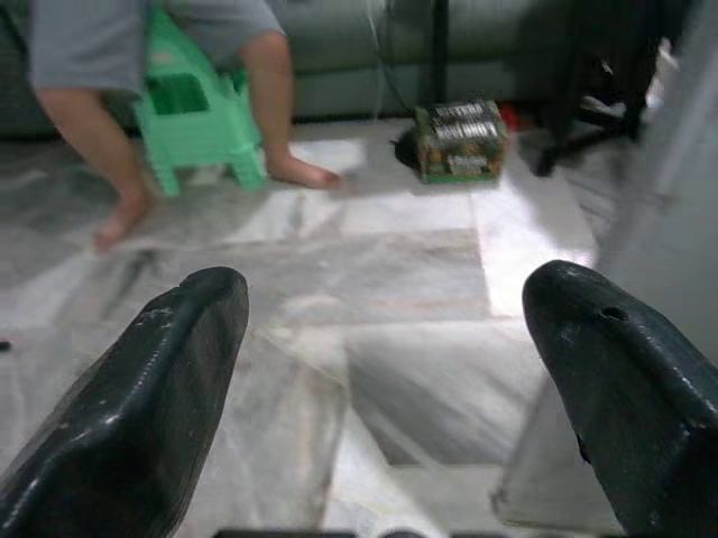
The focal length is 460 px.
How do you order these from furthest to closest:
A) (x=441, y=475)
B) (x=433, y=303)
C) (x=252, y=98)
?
(x=252, y=98) > (x=433, y=303) > (x=441, y=475)

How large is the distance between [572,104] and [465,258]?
427mm

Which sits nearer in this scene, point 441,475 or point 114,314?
point 441,475

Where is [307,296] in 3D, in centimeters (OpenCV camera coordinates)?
(-12.6, 6.6, 104.5)

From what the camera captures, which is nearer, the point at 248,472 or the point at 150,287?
the point at 248,472

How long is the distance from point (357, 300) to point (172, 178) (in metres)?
0.750

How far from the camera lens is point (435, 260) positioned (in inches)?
42.69

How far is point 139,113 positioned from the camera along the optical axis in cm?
124.8

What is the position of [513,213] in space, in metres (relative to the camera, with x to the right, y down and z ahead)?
(0.387, -0.140, 1.174)

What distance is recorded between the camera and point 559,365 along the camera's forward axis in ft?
0.312

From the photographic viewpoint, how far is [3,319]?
3.604 feet

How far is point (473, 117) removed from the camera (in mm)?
1243

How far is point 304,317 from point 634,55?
86.0 centimetres

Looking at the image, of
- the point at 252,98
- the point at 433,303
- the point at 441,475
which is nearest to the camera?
the point at 441,475

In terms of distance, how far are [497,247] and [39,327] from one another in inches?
43.34

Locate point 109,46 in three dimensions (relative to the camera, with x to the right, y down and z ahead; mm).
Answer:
(-568, -496, 1015)

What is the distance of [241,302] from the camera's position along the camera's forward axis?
9.9 centimetres

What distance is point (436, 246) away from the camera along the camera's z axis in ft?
3.671

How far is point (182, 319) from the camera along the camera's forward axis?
2.80 inches

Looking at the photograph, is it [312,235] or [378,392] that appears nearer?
[378,392]

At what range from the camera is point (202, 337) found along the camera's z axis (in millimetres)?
75

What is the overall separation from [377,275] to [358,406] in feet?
1.088
